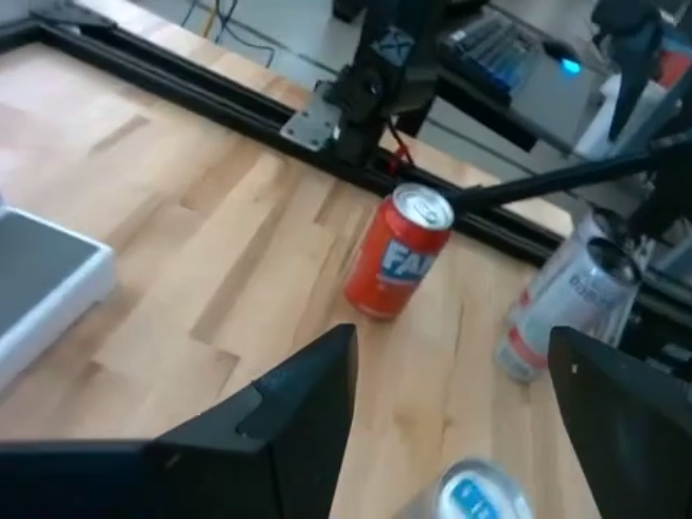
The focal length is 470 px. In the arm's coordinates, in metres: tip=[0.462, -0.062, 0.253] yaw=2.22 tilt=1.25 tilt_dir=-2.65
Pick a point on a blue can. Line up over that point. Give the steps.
Blue can: at (472, 492)
Spot straight below the gripper: below the image
Offset right in the image ≈ 0.075 m
Offset up in the image ≈ 0.026 m
Image right, in the arm's axes = (cos(yaw), sin(yaw)) = (cos(2.22), sin(2.22)) = (-0.605, 0.797)
Image up, in the arm's axes = (-sin(yaw), cos(yaw)) = (-0.797, -0.605)
Move = offset right × image right + offset up × image up = 0.075 × (-0.605, 0.797) + 0.026 × (-0.797, -0.605) = (-0.066, 0.044) m
Target = tip + move = (0.462, -0.062) + (-0.066, 0.044) = (0.396, -0.018) m
Length of the move = √((-0.066)² + 0.044²) = 0.079 m
Lined up before the move (within 0.02 m)? 0.079 ≥ 0.02, so no
